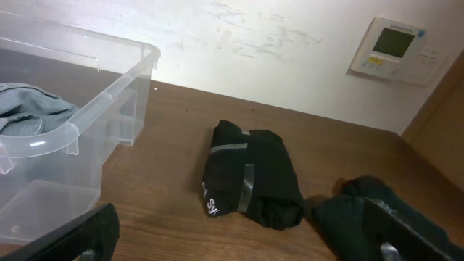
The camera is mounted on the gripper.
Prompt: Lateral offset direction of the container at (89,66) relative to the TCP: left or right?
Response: left

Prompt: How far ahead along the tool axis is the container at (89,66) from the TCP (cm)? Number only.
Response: 31.8

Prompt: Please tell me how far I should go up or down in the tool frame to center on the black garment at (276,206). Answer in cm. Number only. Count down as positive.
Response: 13.2

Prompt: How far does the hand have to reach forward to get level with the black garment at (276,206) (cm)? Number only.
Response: 15.0

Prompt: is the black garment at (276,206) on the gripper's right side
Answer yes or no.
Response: yes

